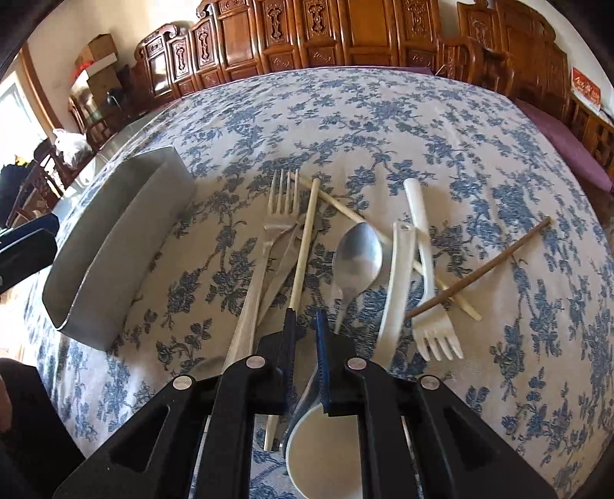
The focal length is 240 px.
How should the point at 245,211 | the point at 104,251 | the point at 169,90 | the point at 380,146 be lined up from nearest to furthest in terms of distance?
the point at 104,251 < the point at 245,211 < the point at 380,146 < the point at 169,90

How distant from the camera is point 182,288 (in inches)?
6.36

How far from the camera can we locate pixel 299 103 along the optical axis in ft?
1.038

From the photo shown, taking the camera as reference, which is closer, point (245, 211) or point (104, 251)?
point (104, 251)

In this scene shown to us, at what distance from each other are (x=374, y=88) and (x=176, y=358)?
465 mm

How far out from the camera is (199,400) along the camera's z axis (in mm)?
63

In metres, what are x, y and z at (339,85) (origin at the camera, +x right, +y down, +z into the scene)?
(0.063, -0.325, 0.352)

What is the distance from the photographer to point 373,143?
220 millimetres

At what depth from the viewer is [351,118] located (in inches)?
10.14

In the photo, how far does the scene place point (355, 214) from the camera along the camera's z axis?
6.51 inches

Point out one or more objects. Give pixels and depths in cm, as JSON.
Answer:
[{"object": "brown chopstick", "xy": [484, 268], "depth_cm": 12.3}, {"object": "white plastic fork", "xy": [434, 338], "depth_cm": 11.2}, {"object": "white ceramic spoon", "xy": [399, 276], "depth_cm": 11.6}, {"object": "metal fork", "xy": [282, 199], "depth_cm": 19.2}, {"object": "pale chopstick", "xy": [305, 242], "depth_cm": 16.0}, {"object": "metal spoon", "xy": [357, 257], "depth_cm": 14.1}]

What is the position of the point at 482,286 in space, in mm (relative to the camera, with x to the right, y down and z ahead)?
(116, 18, 122)

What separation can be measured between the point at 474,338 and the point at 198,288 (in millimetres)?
187

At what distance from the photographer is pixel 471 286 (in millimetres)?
124

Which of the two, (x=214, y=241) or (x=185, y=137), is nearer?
(x=214, y=241)

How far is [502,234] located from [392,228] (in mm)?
97

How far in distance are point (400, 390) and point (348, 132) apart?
25.7cm

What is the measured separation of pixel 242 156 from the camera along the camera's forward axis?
246 millimetres
